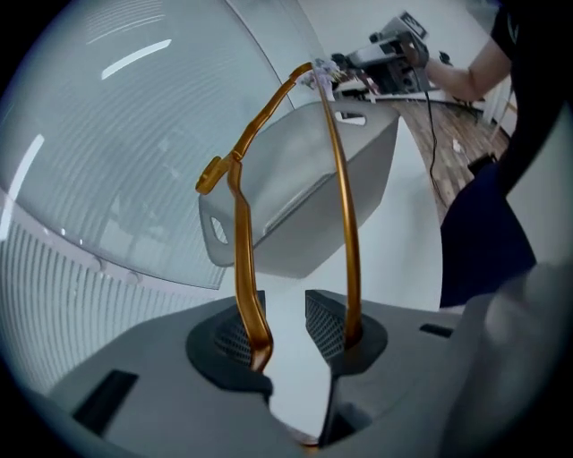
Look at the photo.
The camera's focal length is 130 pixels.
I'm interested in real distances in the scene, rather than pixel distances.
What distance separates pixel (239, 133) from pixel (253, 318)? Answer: ~581 mm
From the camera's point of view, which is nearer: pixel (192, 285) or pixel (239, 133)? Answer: pixel (192, 285)
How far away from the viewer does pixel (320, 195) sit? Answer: ~140 mm
